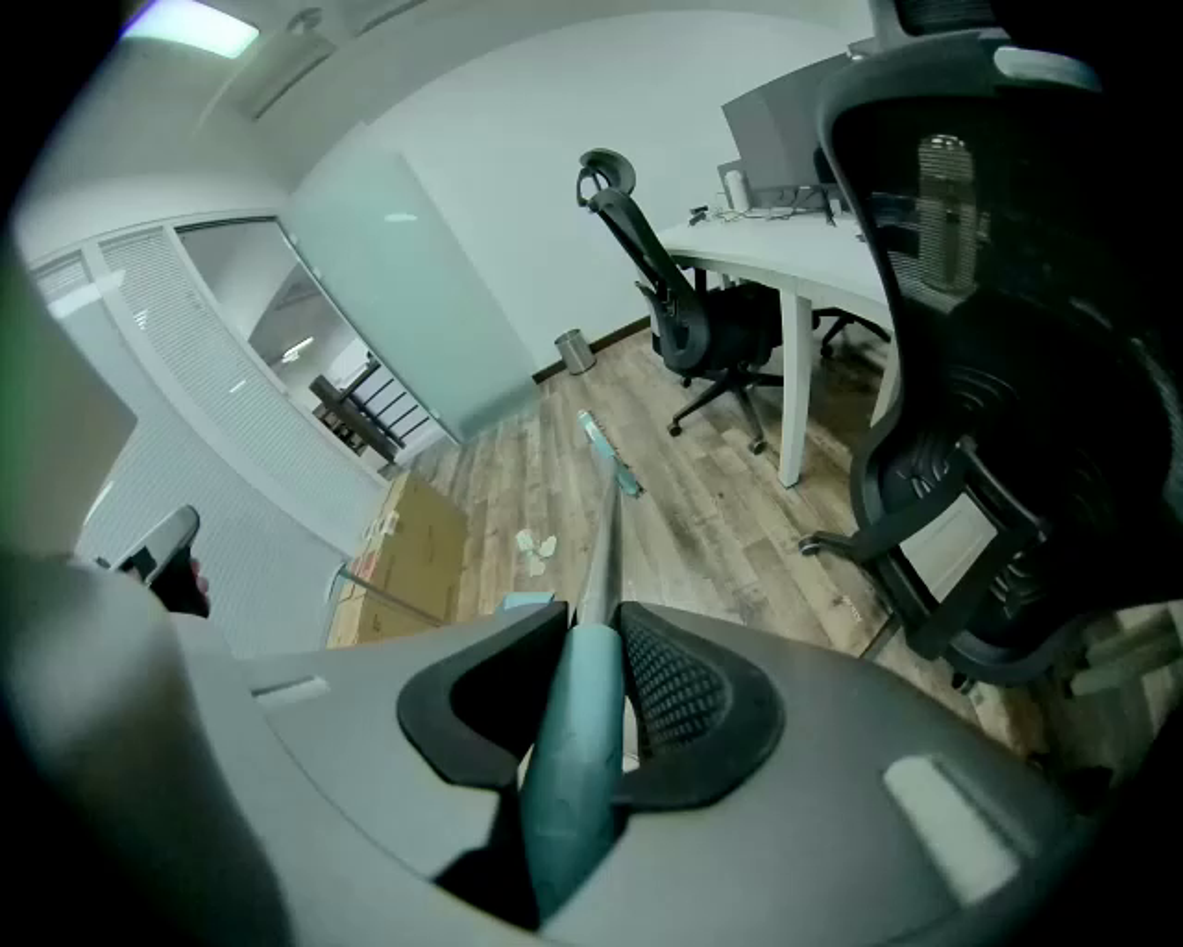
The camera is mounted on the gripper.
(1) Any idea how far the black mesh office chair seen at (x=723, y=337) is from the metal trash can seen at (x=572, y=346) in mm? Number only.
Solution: 1483
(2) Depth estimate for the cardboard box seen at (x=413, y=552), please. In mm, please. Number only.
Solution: 1071
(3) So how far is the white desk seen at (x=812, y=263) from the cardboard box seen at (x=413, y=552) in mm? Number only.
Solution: 1600
